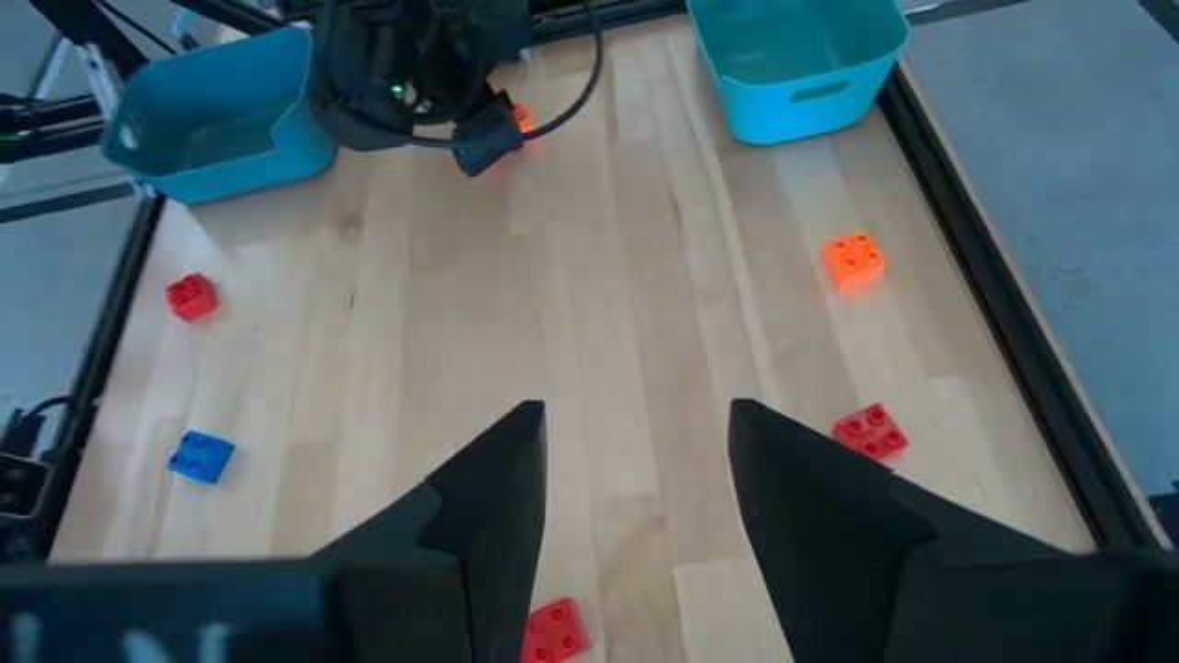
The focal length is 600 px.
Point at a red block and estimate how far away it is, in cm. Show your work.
Position in the image: (866, 431)
Opposite edges: (852, 415), (884, 457)
Size in the image = √((884 − 852)² + (457 − 415)²) = 53 px
Physical size ≈ 3.2 cm
Depth = focal length × physical size / size in the image = 600 × 3.2 / 53 = 36.2 cm
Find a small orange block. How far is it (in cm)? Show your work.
Position in the image: (853, 258)
Opposite edges: (842, 237), (865, 284)
Size in the image = √((865 − 842)² + (284 − 237)²) = 52 px
Physical size ≈ 3.8 cm
Depth = focal length × physical size / size in the image = 600 × 3.8 / 52 = 43.8 cm
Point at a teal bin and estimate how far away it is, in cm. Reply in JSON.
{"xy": [214, 137], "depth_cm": 66.4}
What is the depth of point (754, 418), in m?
0.101
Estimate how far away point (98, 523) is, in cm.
47.0
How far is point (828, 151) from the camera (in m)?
0.512
